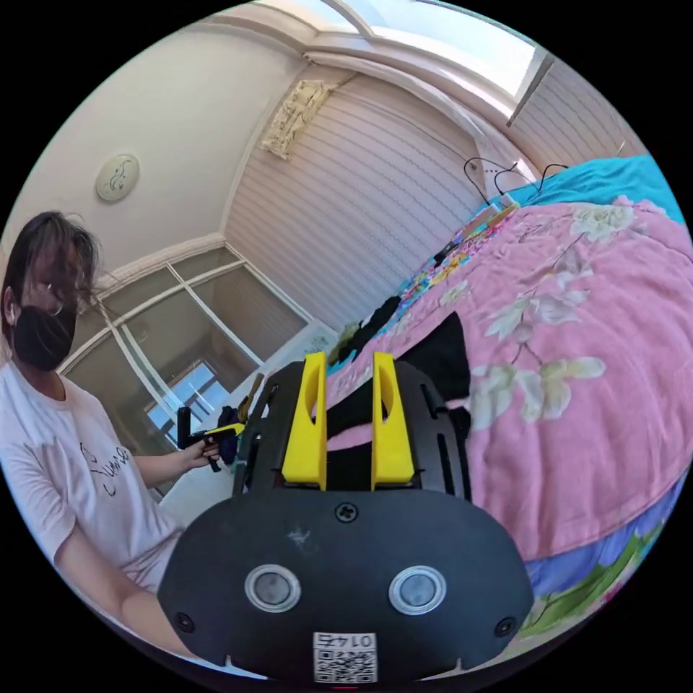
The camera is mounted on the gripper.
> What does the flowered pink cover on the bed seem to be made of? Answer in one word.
Fabric
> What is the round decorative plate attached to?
The round decorative plate is on the wall.
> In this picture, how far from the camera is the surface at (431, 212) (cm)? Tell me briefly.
The surface at (431, 212) sits about 125.3 centimetres away.
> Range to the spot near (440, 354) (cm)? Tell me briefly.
30.4 centimetres.
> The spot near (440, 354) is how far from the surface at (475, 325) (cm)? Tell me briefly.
That's roughly 7.2 centimetres.
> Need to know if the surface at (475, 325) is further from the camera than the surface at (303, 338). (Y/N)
N
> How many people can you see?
You can see one person.
